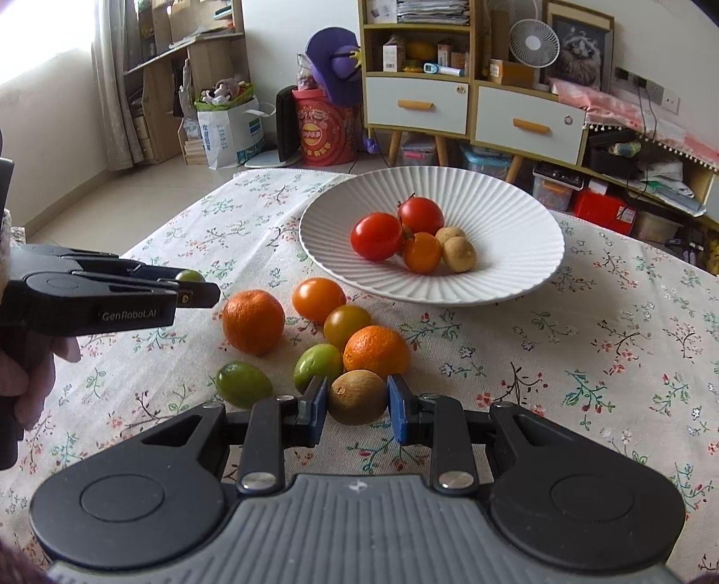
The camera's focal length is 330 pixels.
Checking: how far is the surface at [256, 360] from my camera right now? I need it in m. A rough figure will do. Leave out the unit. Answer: 0.21
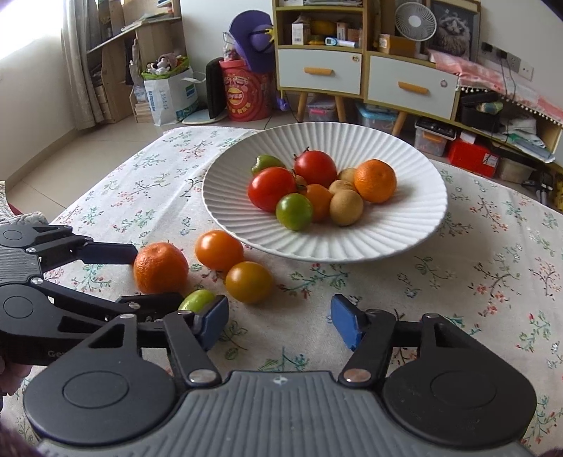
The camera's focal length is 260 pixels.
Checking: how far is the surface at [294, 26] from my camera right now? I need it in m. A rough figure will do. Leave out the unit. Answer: 0.83
